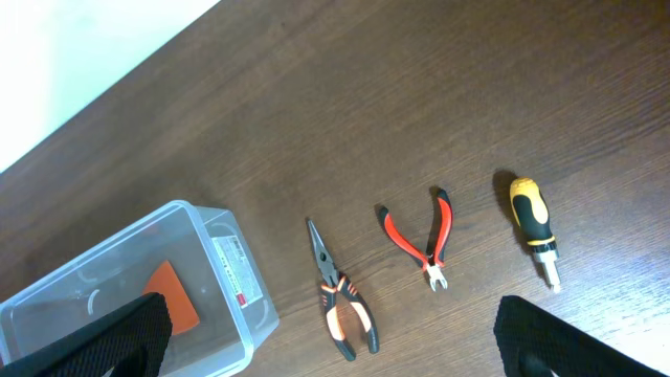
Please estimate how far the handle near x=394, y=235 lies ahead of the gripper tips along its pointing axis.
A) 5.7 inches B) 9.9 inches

B

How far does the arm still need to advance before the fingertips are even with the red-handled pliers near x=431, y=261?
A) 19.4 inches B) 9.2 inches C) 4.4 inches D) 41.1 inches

B

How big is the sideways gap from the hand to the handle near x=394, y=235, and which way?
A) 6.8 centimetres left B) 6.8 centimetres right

B

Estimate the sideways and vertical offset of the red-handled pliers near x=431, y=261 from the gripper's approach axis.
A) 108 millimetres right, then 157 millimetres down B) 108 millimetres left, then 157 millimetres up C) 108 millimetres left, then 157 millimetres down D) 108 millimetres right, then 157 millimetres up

A

